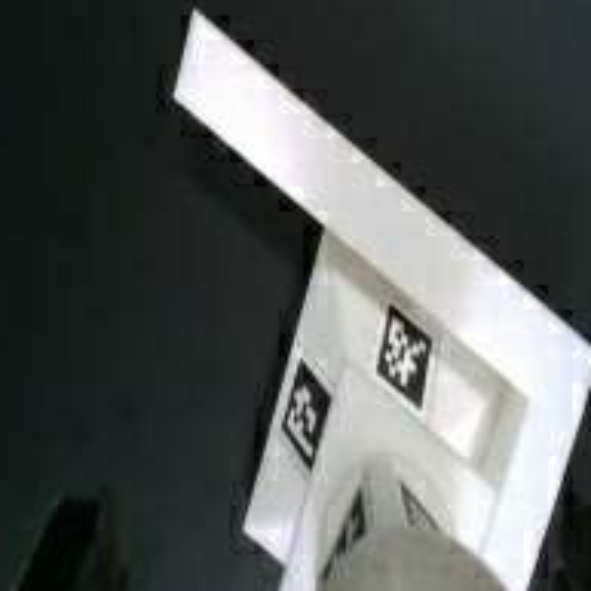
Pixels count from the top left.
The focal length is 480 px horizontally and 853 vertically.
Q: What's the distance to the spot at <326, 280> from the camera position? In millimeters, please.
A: Around 202 mm.
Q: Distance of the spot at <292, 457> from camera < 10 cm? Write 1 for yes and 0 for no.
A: 0
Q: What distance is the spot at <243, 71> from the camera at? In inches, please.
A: Close to 7.0 in.
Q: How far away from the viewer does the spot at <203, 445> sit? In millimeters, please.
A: Somewhere near 226 mm.
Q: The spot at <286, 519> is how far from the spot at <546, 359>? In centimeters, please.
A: Estimated: 11.0 cm.
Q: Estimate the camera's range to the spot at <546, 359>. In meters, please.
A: About 0.184 m from the camera.
